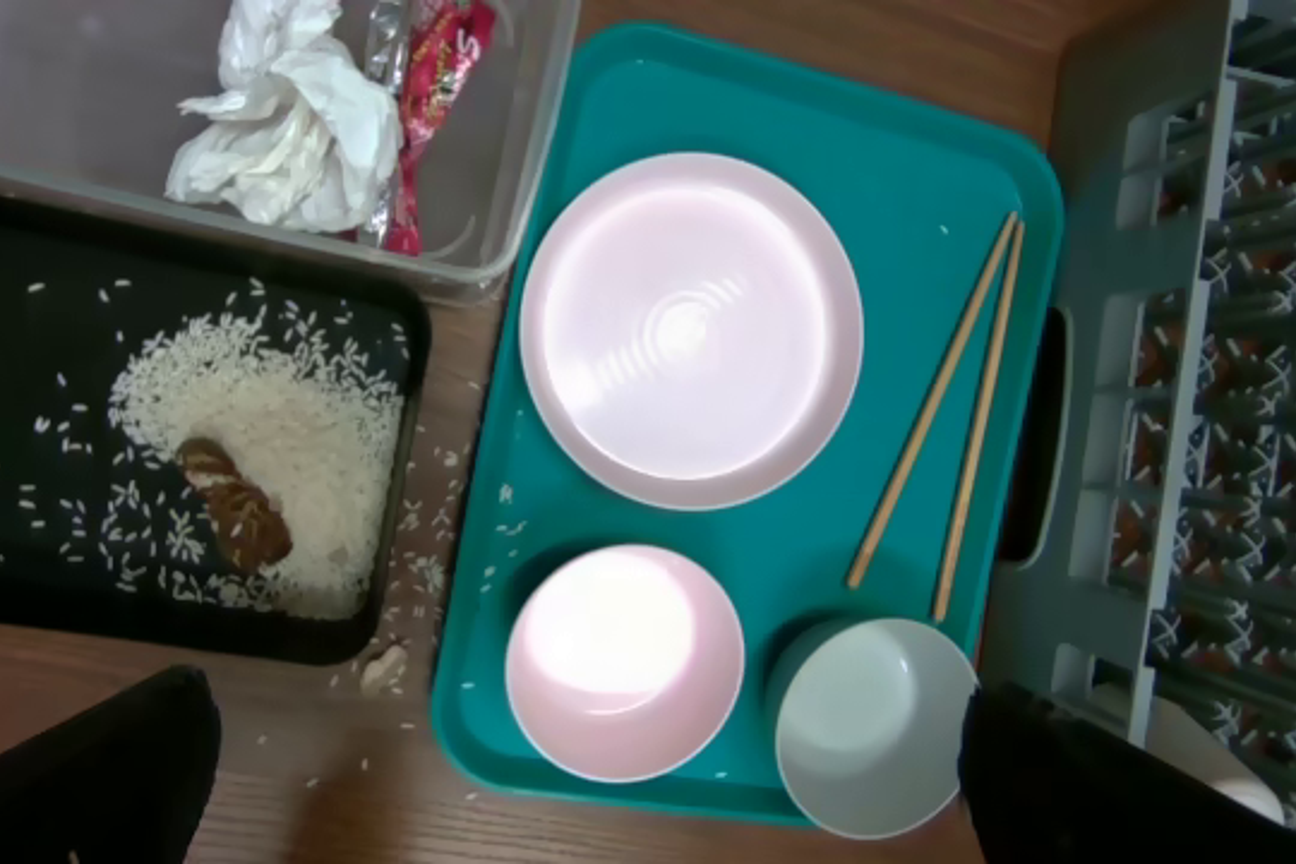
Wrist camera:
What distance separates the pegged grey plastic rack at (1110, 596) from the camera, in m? 0.395
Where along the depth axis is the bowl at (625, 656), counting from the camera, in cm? 42.6
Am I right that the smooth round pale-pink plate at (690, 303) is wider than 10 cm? yes
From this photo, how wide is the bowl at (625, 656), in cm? 11.9
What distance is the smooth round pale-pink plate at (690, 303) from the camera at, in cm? 42.1
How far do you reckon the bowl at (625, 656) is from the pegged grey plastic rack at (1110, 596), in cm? 25.1
